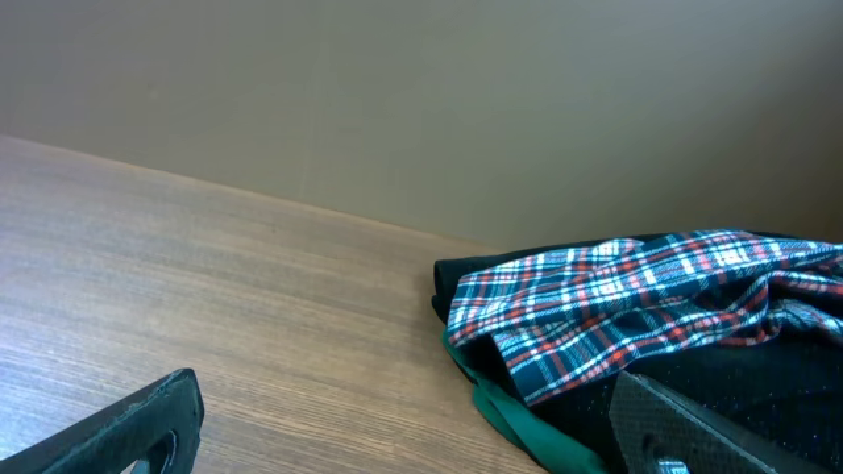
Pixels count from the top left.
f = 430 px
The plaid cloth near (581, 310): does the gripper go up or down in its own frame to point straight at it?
Down
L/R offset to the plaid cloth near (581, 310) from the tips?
Right by 0.121 meters
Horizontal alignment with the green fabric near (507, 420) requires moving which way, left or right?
Right
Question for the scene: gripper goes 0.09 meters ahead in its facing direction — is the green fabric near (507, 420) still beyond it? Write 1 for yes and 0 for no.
1
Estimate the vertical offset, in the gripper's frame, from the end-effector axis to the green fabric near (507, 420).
Down by 0.186 meters
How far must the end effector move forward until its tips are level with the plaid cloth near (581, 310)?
Around 0.195 meters
